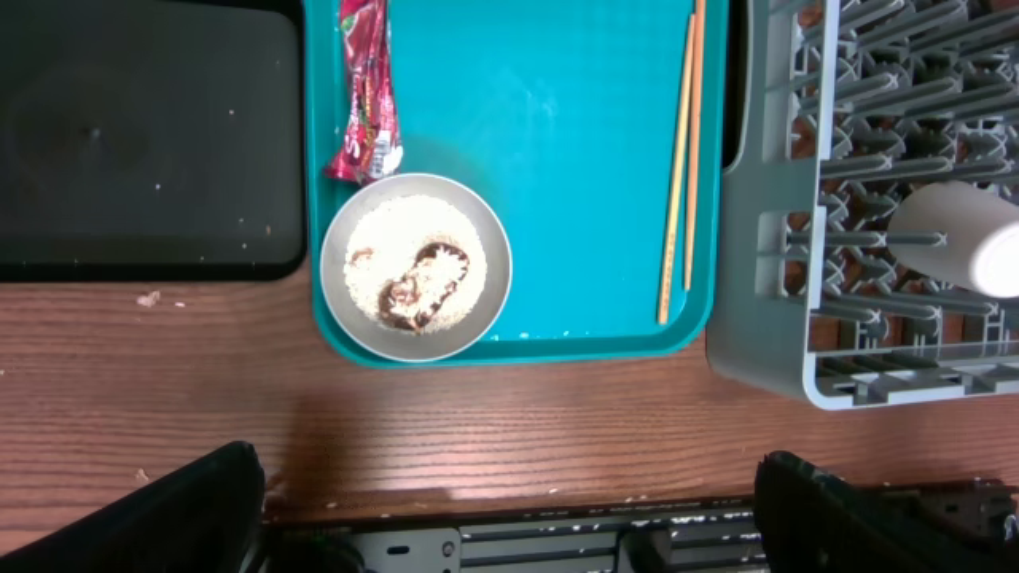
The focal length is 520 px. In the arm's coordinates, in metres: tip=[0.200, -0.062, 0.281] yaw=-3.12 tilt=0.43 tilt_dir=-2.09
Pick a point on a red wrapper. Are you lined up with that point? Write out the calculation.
Red wrapper: pixel (370, 156)
Spot straight below the gripper: (419, 303)
Offset right in the image ≈ -0.030 m
Offset up in the image ≈ 0.094 m
Image right, in the arm's axes = (cos(yaw), sin(yaw)) = (cos(-3.12), sin(-3.12)) = (-1.000, -0.022)
Image up, in the arm's axes = (-sin(yaw), cos(yaw)) = (0.022, -1.000)
Move = offset right × image right + offset up × image up = -0.030 × (-1.000, -0.022) + 0.094 × (0.022, -1.000) = (0.032, -0.093) m
Goal = tip + move = (0.200, -0.062) + (0.032, -0.093) = (0.232, -0.155) m
Distance to move = √(0.032² + (-0.093)²) = 0.098 m
Lined up (within 0.02 m)? 0.098 ≥ 0.02, so no
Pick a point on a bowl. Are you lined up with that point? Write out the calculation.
Bowl: pixel (405, 347)
Spot straight below the gripper: (419, 303)
Offset right in the image ≈ -0.010 m
Offset up in the image ≈ -0.028 m
Image right, in the arm's axes = (cos(yaw), sin(yaw)) = (cos(-3.12), sin(-3.12)) = (-1.000, -0.022)
Image up, in the arm's axes = (-sin(yaw), cos(yaw)) = (0.022, -1.000)
Move = offset right × image right + offset up × image up = -0.010 × (-1.000, -0.022) + (-0.028) × (0.022, -1.000) = (0.009, 0.028) m
Goal = tip + move = (0.200, -0.062) + (0.009, 0.028) = (0.209, -0.034) m
Distance to move = √(0.009² + 0.028²) = 0.029 m
Lined up (within 0.02 m)? 0.029 ≥ 0.02, so no
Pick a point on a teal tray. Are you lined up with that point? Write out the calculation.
Teal tray: pixel (535, 80)
Spot straight below the gripper: (419, 303)
Offset right in the image ≈ 0.086 m
Offset up in the image ≈ 0.160 m
Image right, in the arm's axes = (cos(yaw), sin(yaw)) = (cos(-3.12), sin(-3.12)) = (-1.000, -0.022)
Image up, in the arm's axes = (-sin(yaw), cos(yaw)) = (0.022, -1.000)
Move = offset right × image right + offset up × image up = 0.086 × (-1.000, -0.022) + 0.160 × (0.022, -1.000) = (-0.082, -0.162) m
Goal = tip + move = (0.200, -0.062) + (-0.082, -0.162) = (0.118, -0.224) m
Distance to move = √((-0.082)² + (-0.162)²) = 0.182 m
Lined up (within 0.02 m)? 0.182 ≥ 0.02, so no
